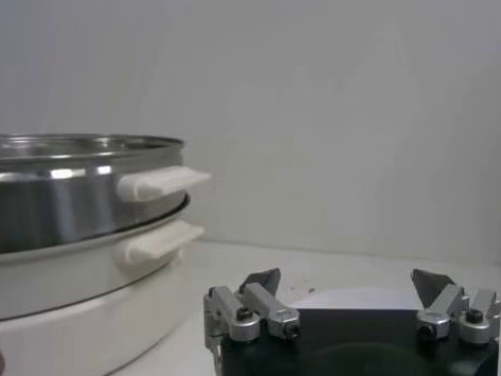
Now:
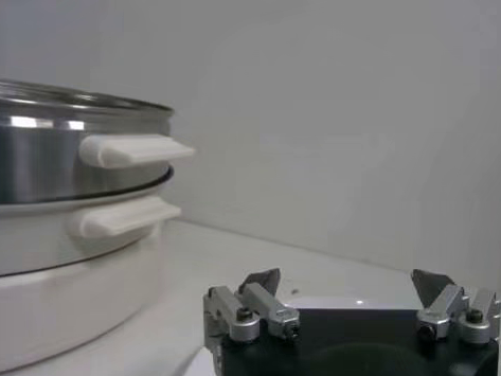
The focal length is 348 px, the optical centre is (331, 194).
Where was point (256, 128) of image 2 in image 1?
[255, 144]
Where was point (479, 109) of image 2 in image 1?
[459, 100]
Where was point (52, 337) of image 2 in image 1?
[109, 356]
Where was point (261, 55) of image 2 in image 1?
[250, 76]
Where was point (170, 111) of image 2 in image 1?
[180, 144]
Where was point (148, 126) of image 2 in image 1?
[166, 159]
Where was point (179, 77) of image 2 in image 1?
[176, 106]
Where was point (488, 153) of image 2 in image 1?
[473, 139]
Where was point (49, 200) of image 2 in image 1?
[94, 237]
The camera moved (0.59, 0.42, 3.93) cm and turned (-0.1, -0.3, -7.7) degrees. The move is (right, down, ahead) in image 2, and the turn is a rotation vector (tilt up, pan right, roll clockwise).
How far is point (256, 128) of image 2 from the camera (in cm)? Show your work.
Match in image 1: (255, 144)
Lens distortion: small
With the camera's turn undone = (255, 144) rotated by (0.1, 0.3, 7.7) degrees = (264, 134)
Parallax in x = 264 − 256 = 8 px, too small to triangulate
Depth ≈ 60.9 cm
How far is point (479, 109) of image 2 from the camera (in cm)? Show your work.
Match in image 1: (459, 100)
Lens distortion: small
With the camera's turn undone = (459, 100) rotated by (0.1, 0.3, 7.7) degrees = (473, 117)
Parallax in y = 117 − 109 = 8 px, too small to triangulate
Depth ≈ 53.3 cm
